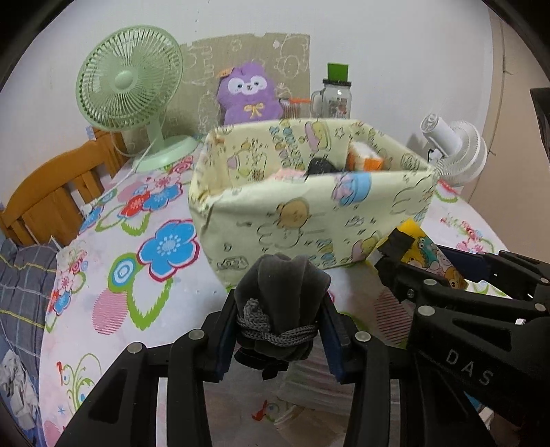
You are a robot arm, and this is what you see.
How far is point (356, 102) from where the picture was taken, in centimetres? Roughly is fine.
About 54 centimetres.

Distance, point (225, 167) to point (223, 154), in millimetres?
roughly 16 millimetres

